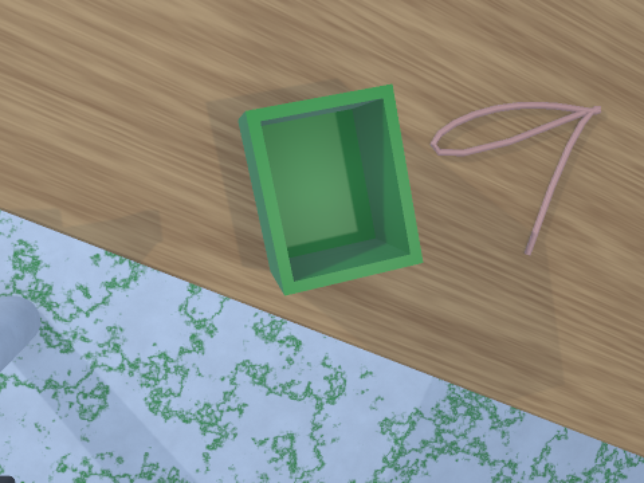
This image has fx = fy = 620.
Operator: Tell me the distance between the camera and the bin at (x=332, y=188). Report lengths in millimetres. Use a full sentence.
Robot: In this image, the depth of the bin at (x=332, y=188) is roughly 389 mm.
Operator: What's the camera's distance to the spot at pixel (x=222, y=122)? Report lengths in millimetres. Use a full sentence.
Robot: The z-distance from the camera to the spot at pixel (x=222, y=122) is 374 mm.
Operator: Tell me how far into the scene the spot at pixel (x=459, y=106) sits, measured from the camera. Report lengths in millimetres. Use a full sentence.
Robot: The spot at pixel (x=459, y=106) appears at a camera distance of 400 mm.
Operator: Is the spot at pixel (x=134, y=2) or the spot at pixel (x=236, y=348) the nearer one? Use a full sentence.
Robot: Comparing how far the spot at pixel (x=134, y=2) and the spot at pixel (x=236, y=348) are from the camera, the nearer is the spot at pixel (x=134, y=2).
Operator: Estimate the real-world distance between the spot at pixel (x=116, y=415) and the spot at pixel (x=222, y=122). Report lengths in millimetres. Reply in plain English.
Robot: Straight-line distance, the spot at pixel (x=116, y=415) to the spot at pixel (x=222, y=122): 915 mm.
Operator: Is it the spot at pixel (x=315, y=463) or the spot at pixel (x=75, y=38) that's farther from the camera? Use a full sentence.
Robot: Between the spot at pixel (x=75, y=38) and the spot at pixel (x=315, y=463), the one that lies farther from the camera is the spot at pixel (x=315, y=463).
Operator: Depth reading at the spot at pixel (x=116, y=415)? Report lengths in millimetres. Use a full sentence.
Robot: The spot at pixel (x=116, y=415) has a depth from the camera of 1140 mm.
